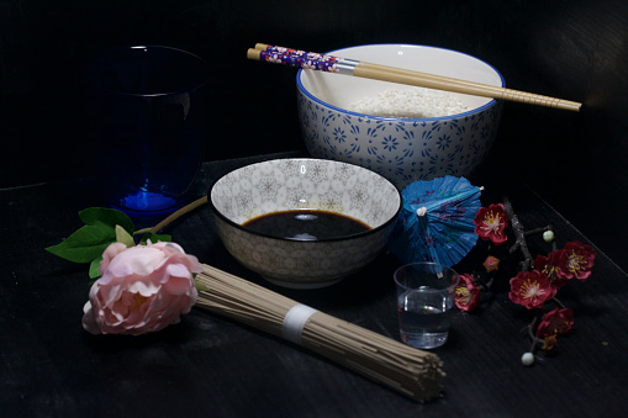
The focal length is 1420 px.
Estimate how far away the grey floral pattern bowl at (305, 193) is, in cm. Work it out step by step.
Opposite edges: (209, 202), (401, 202)
Physical size ≈ 12.2 cm
Size in pixels = 401 − 209 = 192 px
Depth = focal length × physical size ÷ size in pixels = 1420 × 12.2 ÷ 192 = 90.2 cm
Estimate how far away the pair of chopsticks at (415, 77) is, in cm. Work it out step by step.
Opposite edges: (248, 49), (581, 104)
Physical size ≈ 22.2 cm
Size in pixels = √((581 − 248)² + (104 − 49)²) = 338 px
Depth = focal length × physical size ÷ size in pixels = 1420 × 22.2 ÷ 338 = 93.3 cm
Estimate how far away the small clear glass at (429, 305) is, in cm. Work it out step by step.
Opposite edges: (426, 262), (426, 349)
Physical size ≈ 5.1 cm
Size in pixels = 349 − 262 = 87 px
Depth = focal length × physical size ÷ size in pixels = 1420 × 5.1 ÷ 87 = 83.2 cm
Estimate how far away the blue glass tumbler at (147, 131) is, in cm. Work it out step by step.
Opposite edges: (147, 45), (147, 217)
Physical size ≈ 11.2 cm
Size in pixels = 217 − 45 = 172 px
Depth = focal length × physical size ÷ size in pixels = 1420 × 11.2 ÷ 172 = 92.5 cm
